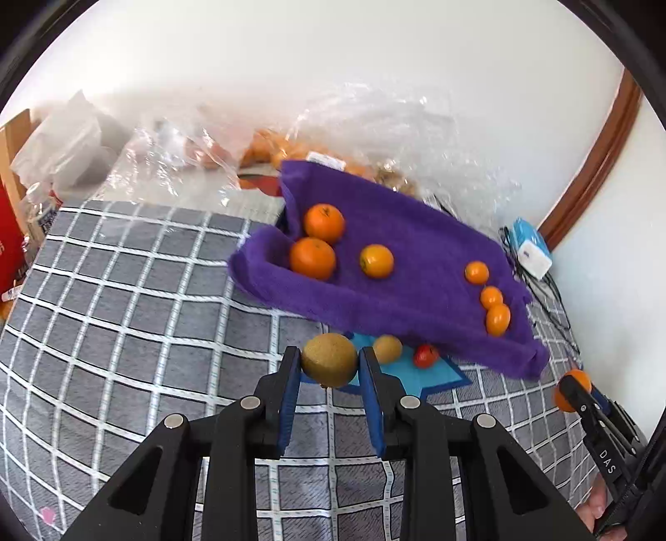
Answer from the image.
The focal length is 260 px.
i need the depth for the spot at <137, 383>
Answer in centimetres.
Approx. 13.5cm

What's the camera depth reading for the brownish-green fruit @ <329, 360>? Answer in centimetres.
Approx. 11.0cm

Need the closer of the spot at <180, 405> and the small red fruit @ <425, 355> to the camera.
The spot at <180, 405>

Say the depth of the spot at <460, 427>. Answer in centimetres.
Approx. 6.5cm

